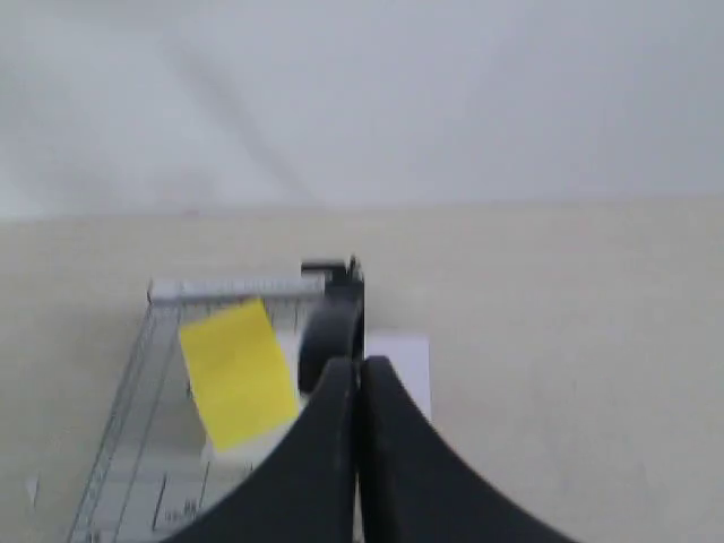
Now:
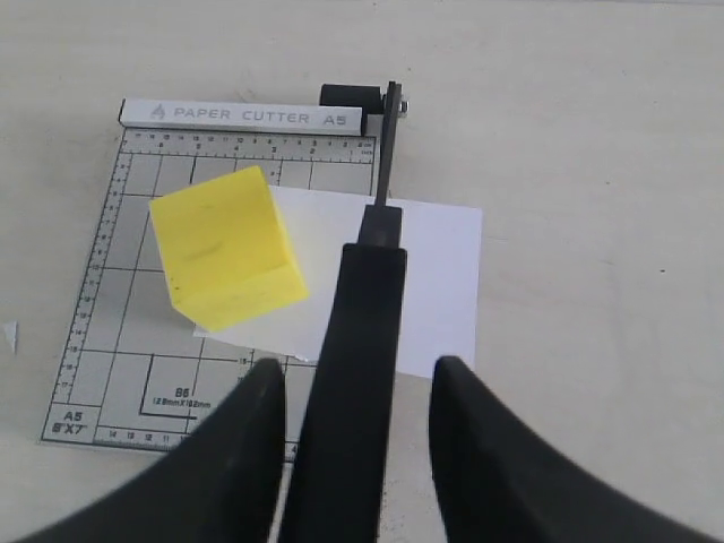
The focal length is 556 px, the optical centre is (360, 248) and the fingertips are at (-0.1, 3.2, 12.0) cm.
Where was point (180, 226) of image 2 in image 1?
[203, 345]
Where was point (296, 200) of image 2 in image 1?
[286, 342]
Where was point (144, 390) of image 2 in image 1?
[156, 510]
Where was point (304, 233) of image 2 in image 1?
[293, 365]
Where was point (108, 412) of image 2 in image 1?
[124, 531]
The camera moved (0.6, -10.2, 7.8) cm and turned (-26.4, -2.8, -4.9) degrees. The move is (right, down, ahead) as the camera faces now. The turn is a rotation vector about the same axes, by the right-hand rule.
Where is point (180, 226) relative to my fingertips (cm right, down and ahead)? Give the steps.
In image 1: (203, 345)
Lens distortion: small
With the camera's turn undone = (203, 345) rotated by (26.4, 2.8, 4.9) degrees = (231, 71)
Disparity in y = 71 - 226 = -155 px
Pixels from centre = 71 - 248 = -177 px
Depth = (focal length * move down - pixels from centre * move ahead) / disparity = (556 * (-10.2) - (-177) * 7.8) / (-155) = (-5671.2 - (-1380.6)) / (-155) = -4290.6 / (-155) = 27.7 cm
Right of the camera = (x - centre x) * depth / focal length = (180 - 360) * 27.7 / 556 = -9.0 cm
Down from the camera = (y - centre y) * depth / focal length = (226 - 248) * 27.7 / 556 = -1.1 cm
From the fingertips = (right, down, depth) - fingertips = (-9.0, -1.1, 27.7) - (-0.1, 3.2, 12.0) = (-8.9, -4.3, 15.7) cm
Is that point where the fingertips would close? no
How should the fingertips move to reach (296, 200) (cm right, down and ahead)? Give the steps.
In image 1: (286, 342)
Lens distortion: small
With the camera's turn undone = (286, 342) rotated by (26.4, 2.8, 4.9) degrees = (315, 75)
Disparity in y = 75 - 200 = -125 px
Pixels from centre = 75 - 248 = -173 px
Depth = (focal length * move down - pixels from centre * move ahead) / disparity = (556 * (-10.2) - (-173) * 7.8) / (-125) = (-5671.2 - (-1349.4)) / (-125) = -4321.8 / (-125) = 34.6 cm
Right of the camera = (x - centre x) * depth / focal length = (296 - 360) * 34.6 / 556 = -4.0 cm
Down from the camera = (y - centre y) * depth / focal length = (200 - 248) * 34.6 / 556 = -3.0 cm
From the fingertips = (right, down, depth) - fingertips = (-4.0, -3.0, 34.6) - (-0.1, 3.2, 12.0) = (-3.9, -6.2, 22.6) cm
Is that point where the fingertips would close? no
